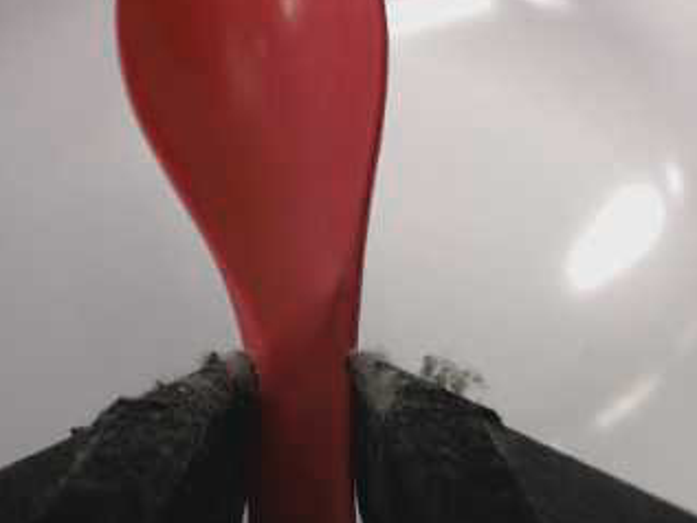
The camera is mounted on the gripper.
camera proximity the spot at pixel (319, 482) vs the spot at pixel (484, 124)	The spot at pixel (319, 482).
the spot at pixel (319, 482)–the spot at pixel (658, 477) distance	8 cm.
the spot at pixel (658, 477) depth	22 cm.
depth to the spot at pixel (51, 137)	22 cm.
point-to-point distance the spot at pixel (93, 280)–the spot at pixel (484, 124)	7 cm.
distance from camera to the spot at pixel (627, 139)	22 cm.
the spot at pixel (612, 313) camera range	24 cm.
